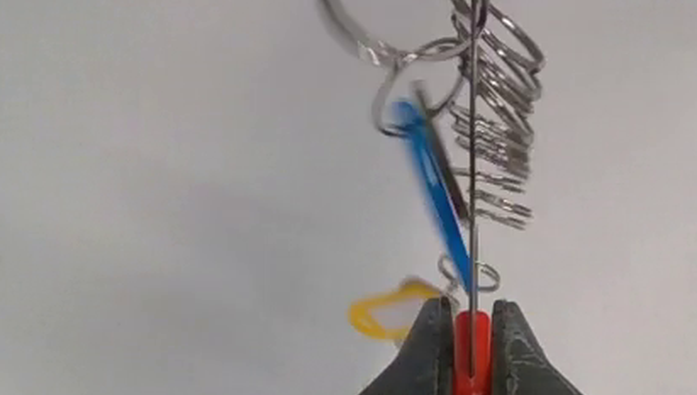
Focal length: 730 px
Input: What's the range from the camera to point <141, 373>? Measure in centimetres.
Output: 45.3 cm
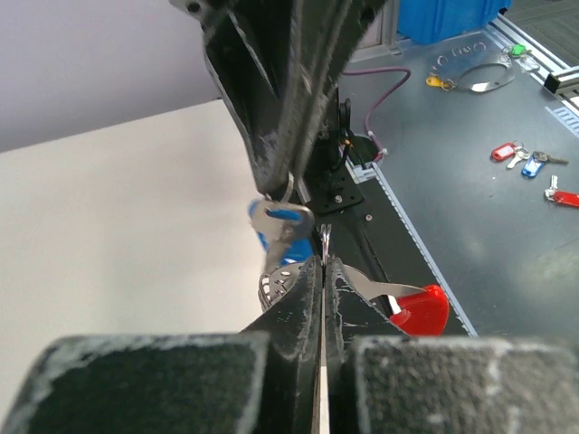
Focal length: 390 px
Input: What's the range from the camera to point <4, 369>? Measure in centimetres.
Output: 49.5 cm
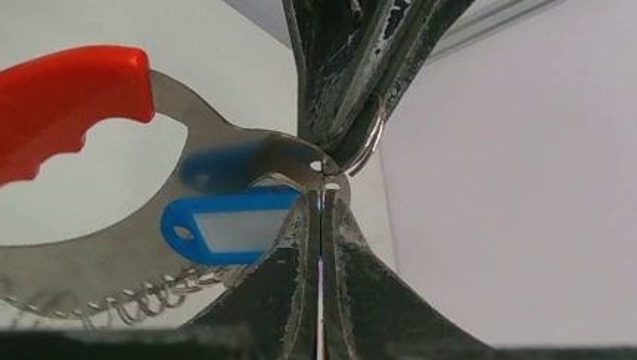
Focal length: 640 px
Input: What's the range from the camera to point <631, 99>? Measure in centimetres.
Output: 80.1 cm
